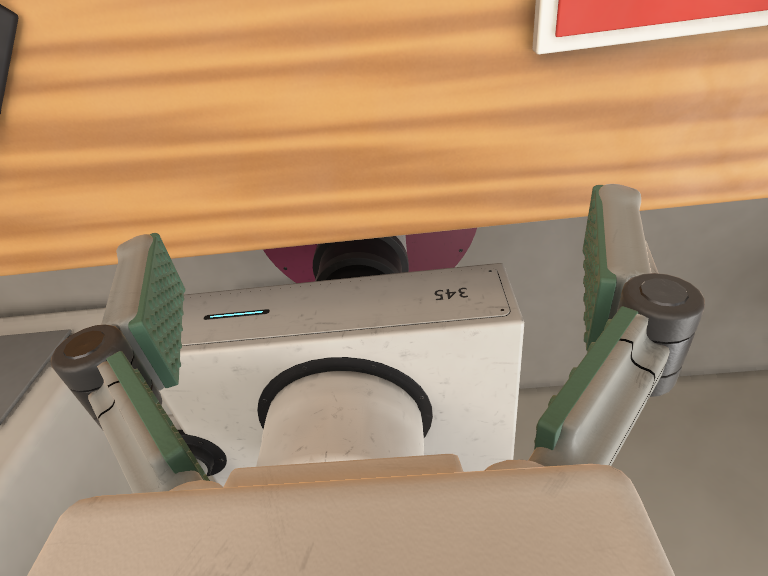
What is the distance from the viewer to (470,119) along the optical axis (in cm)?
32.6

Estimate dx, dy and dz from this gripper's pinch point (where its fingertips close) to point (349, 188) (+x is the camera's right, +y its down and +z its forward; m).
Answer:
(-0.023, -0.060, 0.200)

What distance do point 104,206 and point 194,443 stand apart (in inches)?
11.94

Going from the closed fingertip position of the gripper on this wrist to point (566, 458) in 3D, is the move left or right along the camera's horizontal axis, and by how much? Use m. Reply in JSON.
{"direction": "right", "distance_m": 0.035}

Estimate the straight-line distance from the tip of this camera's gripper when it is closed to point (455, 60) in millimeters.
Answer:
202

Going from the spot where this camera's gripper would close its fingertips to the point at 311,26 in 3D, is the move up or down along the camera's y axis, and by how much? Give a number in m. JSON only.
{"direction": "up", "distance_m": 0.146}

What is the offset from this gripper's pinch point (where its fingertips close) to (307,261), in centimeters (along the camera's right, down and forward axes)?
(-16.3, -4.1, 85.9)

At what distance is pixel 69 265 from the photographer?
1.316 ft

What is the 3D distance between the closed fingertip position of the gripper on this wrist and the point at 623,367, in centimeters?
8.9

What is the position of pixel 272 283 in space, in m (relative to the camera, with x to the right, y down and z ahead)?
(-0.329, -0.013, 1.379)

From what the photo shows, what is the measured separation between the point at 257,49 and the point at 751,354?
186.0cm

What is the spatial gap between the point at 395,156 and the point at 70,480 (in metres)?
1.246

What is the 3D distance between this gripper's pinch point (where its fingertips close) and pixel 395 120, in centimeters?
19.7

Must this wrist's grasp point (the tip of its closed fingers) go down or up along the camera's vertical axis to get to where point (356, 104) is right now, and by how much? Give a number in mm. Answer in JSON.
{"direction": "up", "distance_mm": 109}

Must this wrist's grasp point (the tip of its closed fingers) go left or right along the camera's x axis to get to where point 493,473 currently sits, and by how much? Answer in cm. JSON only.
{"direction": "right", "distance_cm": 1.8}

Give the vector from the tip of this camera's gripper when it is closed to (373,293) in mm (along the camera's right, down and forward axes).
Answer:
(-7, 22, 335)

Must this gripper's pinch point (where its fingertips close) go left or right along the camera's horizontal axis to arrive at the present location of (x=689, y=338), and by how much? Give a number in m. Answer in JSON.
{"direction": "right", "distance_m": 0.069}

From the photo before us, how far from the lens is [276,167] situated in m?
0.347

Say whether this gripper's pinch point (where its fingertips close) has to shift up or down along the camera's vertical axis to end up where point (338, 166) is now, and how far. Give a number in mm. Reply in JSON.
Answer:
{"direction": "up", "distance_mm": 74}

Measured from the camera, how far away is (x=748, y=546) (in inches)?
47.04
